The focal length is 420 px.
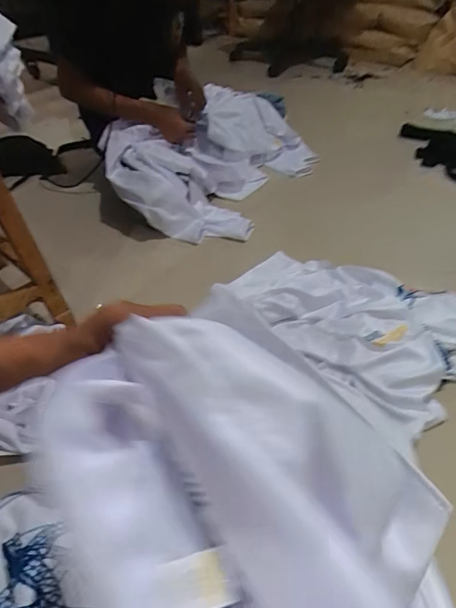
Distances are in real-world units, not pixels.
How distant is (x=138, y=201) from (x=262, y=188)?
1.484 ft

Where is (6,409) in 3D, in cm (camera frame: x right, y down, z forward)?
(-35.5, 17.0, 68.0)

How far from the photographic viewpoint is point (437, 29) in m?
2.138

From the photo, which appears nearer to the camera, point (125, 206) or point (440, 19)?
point (125, 206)

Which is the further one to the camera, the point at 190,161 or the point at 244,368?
the point at 190,161

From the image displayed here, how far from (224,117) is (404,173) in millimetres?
626

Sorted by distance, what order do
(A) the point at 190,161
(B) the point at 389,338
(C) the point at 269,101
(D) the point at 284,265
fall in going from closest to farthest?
(B) the point at 389,338 < (D) the point at 284,265 < (A) the point at 190,161 < (C) the point at 269,101

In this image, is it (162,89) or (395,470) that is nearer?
(395,470)

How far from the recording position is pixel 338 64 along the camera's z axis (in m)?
1.976

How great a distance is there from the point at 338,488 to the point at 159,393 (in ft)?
0.410

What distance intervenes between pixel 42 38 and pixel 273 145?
0.914 m

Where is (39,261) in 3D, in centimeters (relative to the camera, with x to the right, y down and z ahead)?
(-32.4, -7.4, 72.8)

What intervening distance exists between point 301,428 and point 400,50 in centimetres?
242.2

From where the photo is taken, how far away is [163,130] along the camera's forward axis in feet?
3.775

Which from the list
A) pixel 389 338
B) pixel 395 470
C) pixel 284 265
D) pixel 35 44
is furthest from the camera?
pixel 35 44

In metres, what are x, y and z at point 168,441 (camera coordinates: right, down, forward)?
(-0.039, 0.092, 0.283)

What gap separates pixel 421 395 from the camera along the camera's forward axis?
69.2 cm

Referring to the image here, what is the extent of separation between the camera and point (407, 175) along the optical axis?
4.625ft

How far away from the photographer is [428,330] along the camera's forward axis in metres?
0.763

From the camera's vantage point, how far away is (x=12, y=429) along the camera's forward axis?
0.656 metres

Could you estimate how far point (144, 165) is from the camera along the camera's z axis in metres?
1.048

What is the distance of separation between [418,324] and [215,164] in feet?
2.336

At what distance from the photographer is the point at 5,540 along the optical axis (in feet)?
1.341
